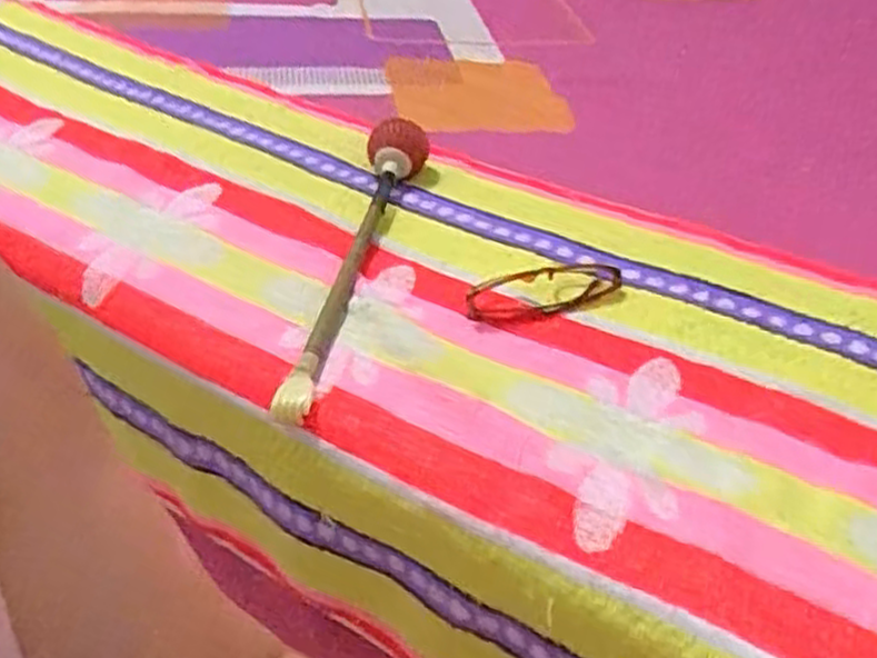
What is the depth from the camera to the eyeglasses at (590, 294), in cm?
68.3
